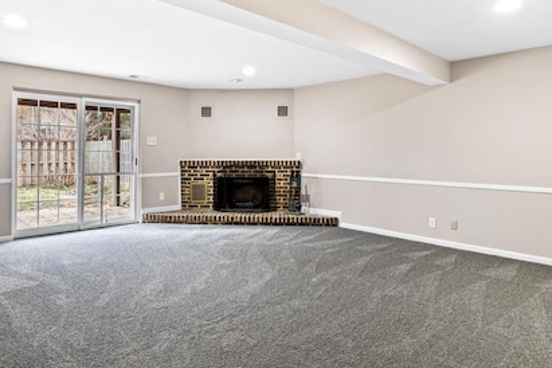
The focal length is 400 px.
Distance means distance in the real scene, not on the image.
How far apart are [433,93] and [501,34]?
139 centimetres

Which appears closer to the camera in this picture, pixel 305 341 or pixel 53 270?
pixel 305 341

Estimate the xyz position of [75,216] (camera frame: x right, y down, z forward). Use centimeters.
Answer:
(-310, 50, 609)

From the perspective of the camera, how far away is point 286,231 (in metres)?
6.03

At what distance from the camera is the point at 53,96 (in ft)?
18.7

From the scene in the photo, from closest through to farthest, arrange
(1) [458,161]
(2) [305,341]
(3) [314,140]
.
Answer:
(2) [305,341] → (1) [458,161] → (3) [314,140]

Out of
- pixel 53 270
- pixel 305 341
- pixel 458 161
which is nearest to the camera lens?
pixel 305 341

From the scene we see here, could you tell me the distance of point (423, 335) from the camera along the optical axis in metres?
2.81

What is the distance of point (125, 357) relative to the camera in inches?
94.9

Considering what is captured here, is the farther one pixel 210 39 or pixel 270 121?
pixel 270 121

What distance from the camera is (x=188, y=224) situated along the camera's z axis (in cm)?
656

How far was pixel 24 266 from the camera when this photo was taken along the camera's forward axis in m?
4.19

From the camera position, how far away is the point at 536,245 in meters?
4.63

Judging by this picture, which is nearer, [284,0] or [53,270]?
[284,0]

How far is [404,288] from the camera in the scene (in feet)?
12.2

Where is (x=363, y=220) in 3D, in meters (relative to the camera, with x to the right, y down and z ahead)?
(1.32, 0.55, 6.23)

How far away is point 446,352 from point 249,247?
9.40ft

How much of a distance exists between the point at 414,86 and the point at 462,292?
9.64ft

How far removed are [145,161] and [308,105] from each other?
9.85 ft

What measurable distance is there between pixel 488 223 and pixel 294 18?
141 inches

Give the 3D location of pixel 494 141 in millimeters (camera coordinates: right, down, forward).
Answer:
(2575, -511, 4835)

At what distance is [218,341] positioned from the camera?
8.63 feet

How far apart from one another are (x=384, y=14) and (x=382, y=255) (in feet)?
8.80
